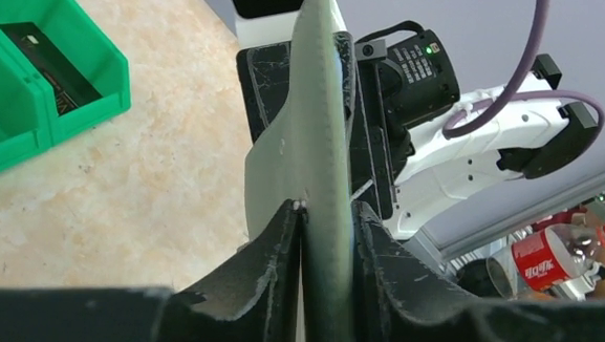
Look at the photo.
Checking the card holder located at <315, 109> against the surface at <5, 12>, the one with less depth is the card holder located at <315, 109>.
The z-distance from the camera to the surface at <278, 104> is 8.8in.
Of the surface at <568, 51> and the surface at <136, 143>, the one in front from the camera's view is the surface at <136, 143>.
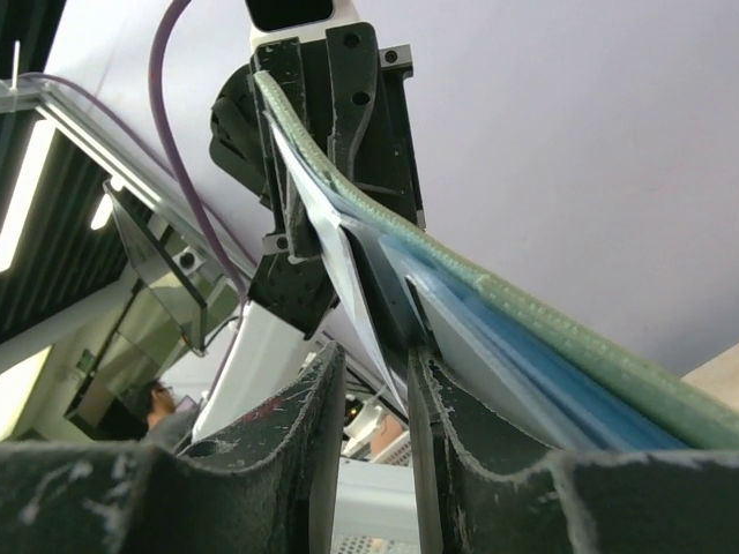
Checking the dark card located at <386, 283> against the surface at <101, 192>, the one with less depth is the dark card located at <386, 283>.
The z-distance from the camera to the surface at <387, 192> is 8.9in.
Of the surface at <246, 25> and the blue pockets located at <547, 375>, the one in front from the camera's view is the blue pockets located at <547, 375>.
